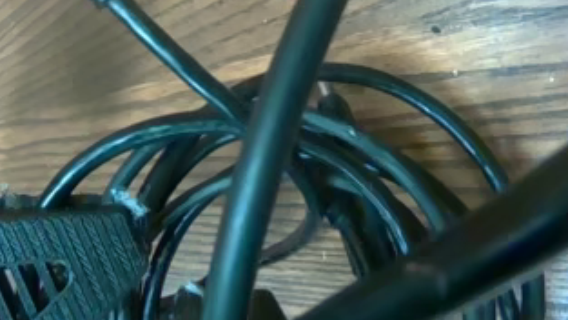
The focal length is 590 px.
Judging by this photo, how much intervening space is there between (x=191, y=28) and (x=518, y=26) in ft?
0.336

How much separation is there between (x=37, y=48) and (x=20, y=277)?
6.55 inches

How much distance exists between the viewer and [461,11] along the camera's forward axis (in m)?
0.140

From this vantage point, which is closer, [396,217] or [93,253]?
[93,253]

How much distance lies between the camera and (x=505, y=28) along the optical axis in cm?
13.6

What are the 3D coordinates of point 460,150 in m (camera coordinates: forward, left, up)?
(0.151, -0.044, 0.003)

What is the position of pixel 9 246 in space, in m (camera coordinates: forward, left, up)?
(0.110, 0.052, -0.016)

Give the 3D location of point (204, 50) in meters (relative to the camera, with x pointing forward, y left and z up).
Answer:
(0.191, 0.027, 0.037)

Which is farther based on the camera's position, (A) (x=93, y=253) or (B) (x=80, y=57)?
(B) (x=80, y=57)

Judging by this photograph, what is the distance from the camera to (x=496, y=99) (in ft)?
0.465

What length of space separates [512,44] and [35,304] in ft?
0.380

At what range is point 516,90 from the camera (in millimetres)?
138

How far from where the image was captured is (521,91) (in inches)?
5.44

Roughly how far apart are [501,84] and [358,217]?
0.150 feet

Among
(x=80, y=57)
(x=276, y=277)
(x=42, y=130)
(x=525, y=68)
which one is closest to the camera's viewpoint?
(x=525, y=68)

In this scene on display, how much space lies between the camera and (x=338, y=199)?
0.479ft

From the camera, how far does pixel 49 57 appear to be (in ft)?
0.805

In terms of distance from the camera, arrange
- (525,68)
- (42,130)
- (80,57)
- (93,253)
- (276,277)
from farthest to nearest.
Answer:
(42,130)
(80,57)
(276,277)
(525,68)
(93,253)

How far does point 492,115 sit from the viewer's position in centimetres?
14.4

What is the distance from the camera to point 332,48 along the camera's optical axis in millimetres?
163

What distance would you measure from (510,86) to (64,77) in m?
0.180

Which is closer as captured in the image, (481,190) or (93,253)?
(93,253)

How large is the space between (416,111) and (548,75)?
3.3cm
